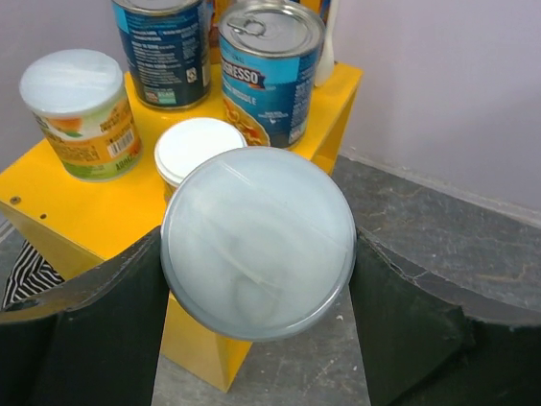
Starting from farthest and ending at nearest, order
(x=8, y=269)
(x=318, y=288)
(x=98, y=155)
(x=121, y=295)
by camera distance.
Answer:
(x=8, y=269) > (x=98, y=155) > (x=318, y=288) > (x=121, y=295)

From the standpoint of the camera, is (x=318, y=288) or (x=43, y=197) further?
(x=43, y=197)

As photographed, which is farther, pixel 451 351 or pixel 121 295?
pixel 121 295

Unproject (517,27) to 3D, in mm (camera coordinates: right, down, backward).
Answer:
(353, -251, -531)

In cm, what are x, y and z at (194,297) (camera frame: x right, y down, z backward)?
(-2.5, 3.0, -12.1)

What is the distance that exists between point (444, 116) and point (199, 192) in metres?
0.664

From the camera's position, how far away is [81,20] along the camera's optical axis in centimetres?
73.2

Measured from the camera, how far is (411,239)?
728 millimetres

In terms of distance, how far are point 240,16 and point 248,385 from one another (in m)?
0.498

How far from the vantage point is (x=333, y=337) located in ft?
2.009

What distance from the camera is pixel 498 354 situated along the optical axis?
53mm

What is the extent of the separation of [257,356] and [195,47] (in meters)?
0.457

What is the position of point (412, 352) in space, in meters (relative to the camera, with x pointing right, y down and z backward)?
(0.031, 0.032, -0.081)

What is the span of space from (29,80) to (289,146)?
8.71 inches

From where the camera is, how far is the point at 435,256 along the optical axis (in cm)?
70.9

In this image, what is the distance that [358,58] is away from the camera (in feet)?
2.158

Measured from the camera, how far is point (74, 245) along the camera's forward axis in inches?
11.92

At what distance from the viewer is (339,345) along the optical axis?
60.5 cm

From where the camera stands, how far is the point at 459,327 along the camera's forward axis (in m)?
0.062

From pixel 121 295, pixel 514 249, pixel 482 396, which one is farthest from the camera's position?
pixel 514 249

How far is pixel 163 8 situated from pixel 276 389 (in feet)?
1.703

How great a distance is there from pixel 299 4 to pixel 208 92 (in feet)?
0.445

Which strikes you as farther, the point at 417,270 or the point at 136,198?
the point at 136,198
